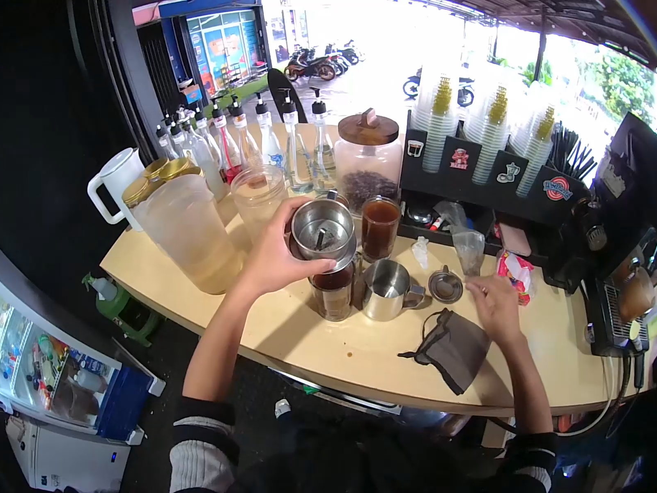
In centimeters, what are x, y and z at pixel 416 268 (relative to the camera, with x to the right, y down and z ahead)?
(17.9, 4.3, 49.1)

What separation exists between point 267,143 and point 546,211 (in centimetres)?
73.3

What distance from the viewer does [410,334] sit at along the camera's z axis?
1.346 ft

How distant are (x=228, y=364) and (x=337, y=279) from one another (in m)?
0.206

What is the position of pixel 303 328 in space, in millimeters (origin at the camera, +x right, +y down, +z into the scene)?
(-45, 147, 433)

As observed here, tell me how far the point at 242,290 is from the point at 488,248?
19.09 inches

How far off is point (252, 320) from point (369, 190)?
1.219 feet

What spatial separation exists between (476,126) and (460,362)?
423mm

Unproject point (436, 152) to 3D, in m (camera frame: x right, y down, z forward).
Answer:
(0.206, -0.180, 0.427)

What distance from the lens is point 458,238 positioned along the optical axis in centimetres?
43.9

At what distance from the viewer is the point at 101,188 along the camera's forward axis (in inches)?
19.77

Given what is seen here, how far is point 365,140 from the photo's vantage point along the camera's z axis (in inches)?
17.34

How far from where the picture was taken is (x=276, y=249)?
11.21 inches

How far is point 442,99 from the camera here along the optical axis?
345mm

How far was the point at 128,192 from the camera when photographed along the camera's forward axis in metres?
0.487

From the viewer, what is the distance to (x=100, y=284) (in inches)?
40.59

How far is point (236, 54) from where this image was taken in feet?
20.039

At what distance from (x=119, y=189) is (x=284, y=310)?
60.6cm
